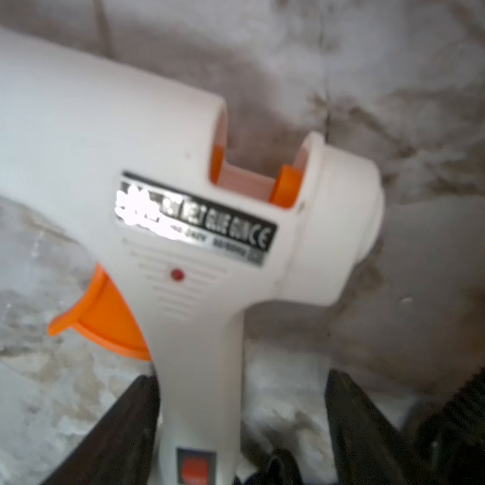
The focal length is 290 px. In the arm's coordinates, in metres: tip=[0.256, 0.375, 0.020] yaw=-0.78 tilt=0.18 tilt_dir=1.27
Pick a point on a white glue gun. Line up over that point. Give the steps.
White glue gun: at (20, 117)
Where the gripper would land: (246, 388)
Error right in the image ≈ -0.038 m
Error up in the image ≈ 0.078 m
Image right, in the arm's axes = (cos(yaw), sin(yaw)) = (cos(-0.78), sin(-0.78)) = (0.711, -0.703)
Image up, in the arm's axes = (-sin(yaw), cos(yaw)) = (0.703, 0.711)
Move = error right × image right + error up × image up = -0.038 × (0.711, -0.703) + 0.078 × (0.703, 0.711) = (0.028, 0.082) m
New position = tip + move = (0.256, 0.375) + (0.028, 0.082) = (0.284, 0.457) m
Distance to move = √(0.028² + 0.082²) = 0.087 m
Lined up already (within 0.02 m)? 0.087 ≥ 0.02, so no
